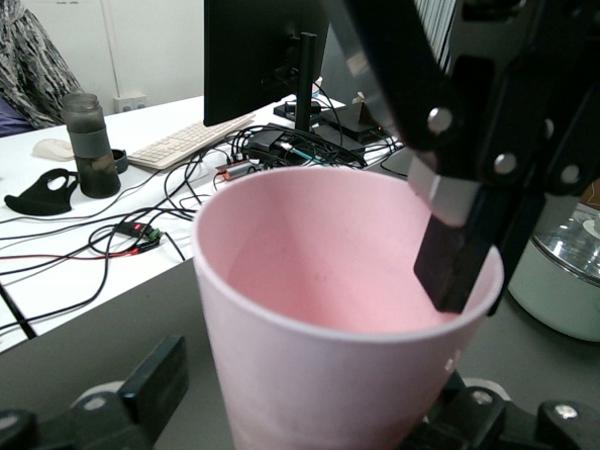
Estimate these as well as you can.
Operator: Find any cup and give the pixel.
Robot: x=323, y=370
